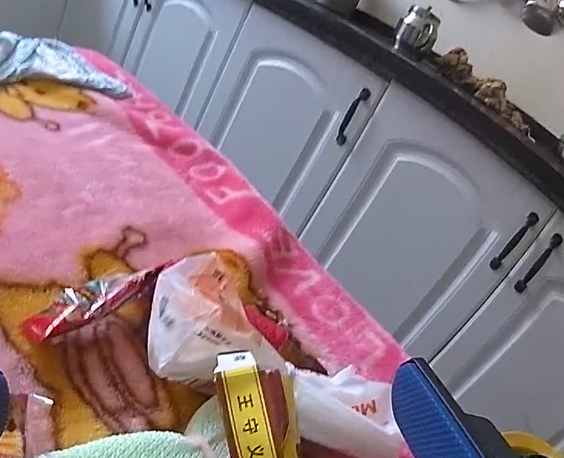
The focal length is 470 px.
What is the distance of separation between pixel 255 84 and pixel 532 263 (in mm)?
710

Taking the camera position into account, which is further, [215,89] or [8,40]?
[215,89]

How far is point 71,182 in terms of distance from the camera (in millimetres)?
368

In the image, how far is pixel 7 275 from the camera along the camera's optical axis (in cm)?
26.0

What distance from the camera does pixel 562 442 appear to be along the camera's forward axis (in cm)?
73.9

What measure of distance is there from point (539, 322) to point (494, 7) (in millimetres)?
935

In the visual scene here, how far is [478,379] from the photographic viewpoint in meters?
0.847

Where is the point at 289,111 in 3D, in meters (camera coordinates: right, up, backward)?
(0.021, 0.259, -1.024)

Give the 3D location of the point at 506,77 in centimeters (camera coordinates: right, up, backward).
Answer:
(67.0, 43.4, -122.2)

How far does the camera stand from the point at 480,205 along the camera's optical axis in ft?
2.651

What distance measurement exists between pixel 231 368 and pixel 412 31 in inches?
44.78

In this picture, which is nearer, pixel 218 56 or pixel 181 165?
pixel 181 165

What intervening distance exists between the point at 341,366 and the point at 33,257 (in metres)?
0.241

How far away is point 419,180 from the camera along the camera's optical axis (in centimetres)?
87.3

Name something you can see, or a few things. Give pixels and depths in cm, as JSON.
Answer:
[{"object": "red wrapper", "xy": [96, 308], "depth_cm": 25.6}, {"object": "white bag", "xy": [349, 415], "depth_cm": 25.2}]

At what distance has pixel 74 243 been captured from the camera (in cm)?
31.4

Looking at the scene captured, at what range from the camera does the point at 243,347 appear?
0.245 m

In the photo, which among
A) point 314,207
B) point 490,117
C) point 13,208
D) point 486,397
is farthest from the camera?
point 314,207
